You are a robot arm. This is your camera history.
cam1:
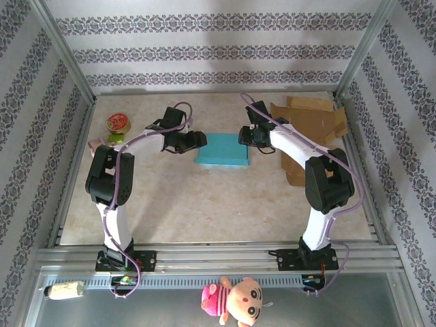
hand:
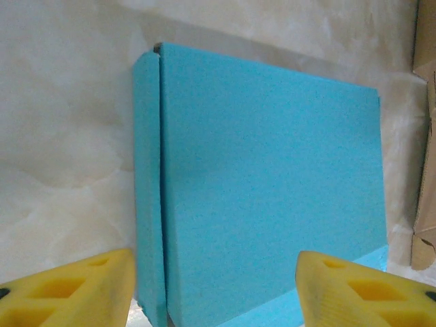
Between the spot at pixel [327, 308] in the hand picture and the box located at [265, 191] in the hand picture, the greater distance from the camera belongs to the box located at [265, 191] in the hand picture.
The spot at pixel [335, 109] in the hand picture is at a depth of 181 mm.
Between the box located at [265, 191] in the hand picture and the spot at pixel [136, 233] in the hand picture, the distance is 72 mm.
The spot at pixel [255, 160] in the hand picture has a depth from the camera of 140 mm.
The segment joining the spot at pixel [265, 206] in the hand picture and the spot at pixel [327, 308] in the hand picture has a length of 76 mm.
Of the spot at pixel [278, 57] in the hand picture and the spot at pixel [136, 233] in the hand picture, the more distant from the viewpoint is the spot at pixel [278, 57] in the hand picture.
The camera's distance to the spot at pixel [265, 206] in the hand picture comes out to 144 mm.
